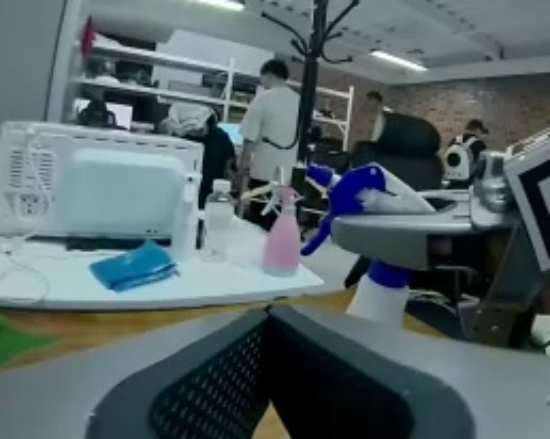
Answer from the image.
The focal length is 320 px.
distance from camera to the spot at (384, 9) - 304 centimetres
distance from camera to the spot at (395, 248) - 22 centimetres
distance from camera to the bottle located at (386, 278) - 25 centimetres
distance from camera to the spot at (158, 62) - 288 centimetres
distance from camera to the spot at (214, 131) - 199 centimetres
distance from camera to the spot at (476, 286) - 21 centimetres
